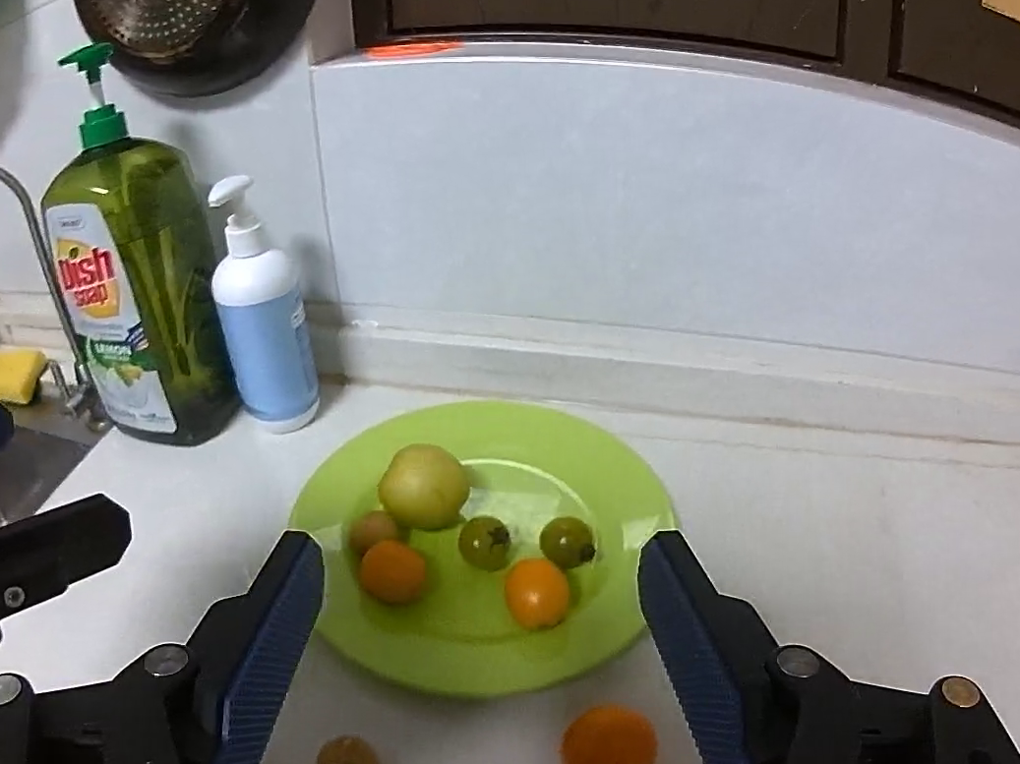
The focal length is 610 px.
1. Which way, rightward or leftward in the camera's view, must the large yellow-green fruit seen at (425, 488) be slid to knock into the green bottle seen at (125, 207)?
leftward
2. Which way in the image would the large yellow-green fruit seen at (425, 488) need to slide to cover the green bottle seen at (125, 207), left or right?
left
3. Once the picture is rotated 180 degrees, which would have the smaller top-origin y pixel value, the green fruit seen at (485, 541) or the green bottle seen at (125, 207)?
the green fruit
